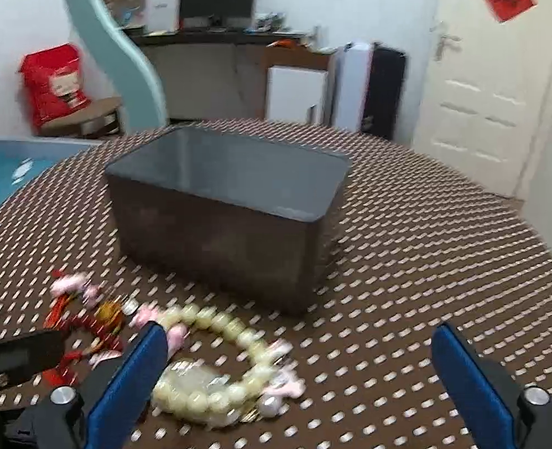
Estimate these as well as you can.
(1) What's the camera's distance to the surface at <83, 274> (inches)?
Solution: Around 8.5 in.
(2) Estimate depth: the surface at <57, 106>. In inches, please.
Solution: 57.1 in.
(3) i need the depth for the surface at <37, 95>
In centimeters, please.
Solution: About 136.1 cm.
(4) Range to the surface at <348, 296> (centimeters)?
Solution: 21.8 cm, roughly.
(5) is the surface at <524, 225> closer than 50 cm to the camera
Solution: Yes.
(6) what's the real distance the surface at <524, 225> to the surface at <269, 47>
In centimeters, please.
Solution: 142.9 cm
